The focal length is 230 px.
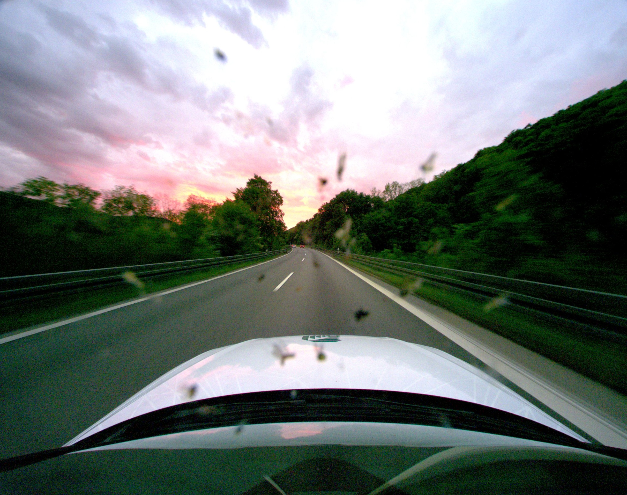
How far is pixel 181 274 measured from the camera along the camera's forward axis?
37.1 feet

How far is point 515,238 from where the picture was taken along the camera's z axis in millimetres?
17058

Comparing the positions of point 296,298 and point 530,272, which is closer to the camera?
point 296,298

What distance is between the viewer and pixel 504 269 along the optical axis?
69.2ft

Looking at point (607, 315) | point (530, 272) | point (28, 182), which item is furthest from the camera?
point (28, 182)

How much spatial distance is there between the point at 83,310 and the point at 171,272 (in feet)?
13.6

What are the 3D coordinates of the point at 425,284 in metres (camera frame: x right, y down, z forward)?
(3.53, 1.23, 7.68)

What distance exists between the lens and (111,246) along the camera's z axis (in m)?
9.47

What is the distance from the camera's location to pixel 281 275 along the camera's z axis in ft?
43.5

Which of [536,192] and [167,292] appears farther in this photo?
[536,192]

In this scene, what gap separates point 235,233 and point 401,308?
888 inches

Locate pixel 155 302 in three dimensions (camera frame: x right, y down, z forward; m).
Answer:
(-4.73, 1.62, 6.85)

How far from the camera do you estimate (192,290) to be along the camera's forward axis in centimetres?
877

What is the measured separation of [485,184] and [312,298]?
2426 cm

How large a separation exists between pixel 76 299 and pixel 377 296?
840cm

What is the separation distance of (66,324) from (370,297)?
7150mm

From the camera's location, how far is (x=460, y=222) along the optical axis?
78.1m

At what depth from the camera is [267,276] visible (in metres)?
12.8

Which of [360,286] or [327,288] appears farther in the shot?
[360,286]

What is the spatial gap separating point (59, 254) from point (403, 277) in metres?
14.2

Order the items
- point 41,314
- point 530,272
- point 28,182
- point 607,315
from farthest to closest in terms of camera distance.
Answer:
point 28,182
point 530,272
point 41,314
point 607,315

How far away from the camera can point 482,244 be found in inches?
897

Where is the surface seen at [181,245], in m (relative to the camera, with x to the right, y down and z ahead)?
(-9.80, -0.04, 16.82)
